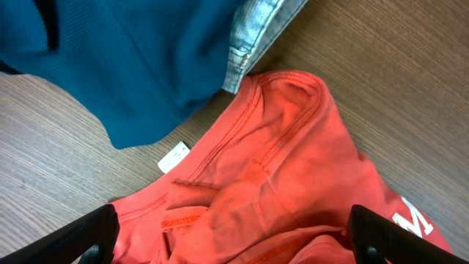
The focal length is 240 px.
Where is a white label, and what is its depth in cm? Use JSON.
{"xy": [179, 151], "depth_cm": 22.4}
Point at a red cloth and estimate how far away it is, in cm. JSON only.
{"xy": [250, 204], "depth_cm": 21.6}
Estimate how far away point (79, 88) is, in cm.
14.1
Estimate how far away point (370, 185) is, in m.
0.218
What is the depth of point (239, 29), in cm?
14.2
